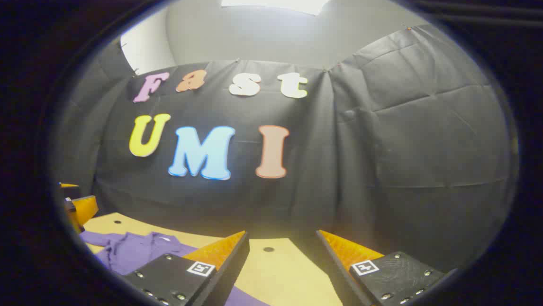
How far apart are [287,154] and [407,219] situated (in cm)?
69.0

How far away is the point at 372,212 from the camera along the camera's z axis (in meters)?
0.50

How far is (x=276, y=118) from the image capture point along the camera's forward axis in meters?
0.86

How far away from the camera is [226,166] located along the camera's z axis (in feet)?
2.39

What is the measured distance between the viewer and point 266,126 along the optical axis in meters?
0.83

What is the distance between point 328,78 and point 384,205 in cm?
105.8

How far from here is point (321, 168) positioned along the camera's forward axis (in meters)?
0.77

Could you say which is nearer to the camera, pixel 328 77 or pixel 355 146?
pixel 355 146

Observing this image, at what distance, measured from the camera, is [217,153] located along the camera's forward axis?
72.9 cm

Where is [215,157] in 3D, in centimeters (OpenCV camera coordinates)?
(-28.0, 2.3, 72.2)

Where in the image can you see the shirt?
(137, 252)

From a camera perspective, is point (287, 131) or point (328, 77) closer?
point (287, 131)

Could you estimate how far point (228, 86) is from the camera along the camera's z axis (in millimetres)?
896

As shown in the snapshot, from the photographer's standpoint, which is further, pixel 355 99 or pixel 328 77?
pixel 328 77

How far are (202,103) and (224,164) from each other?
1.530 feet

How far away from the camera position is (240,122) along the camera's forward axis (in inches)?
32.10

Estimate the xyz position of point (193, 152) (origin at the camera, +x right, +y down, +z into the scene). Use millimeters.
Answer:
(-405, -9, 712)

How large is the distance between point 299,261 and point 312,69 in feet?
4.65
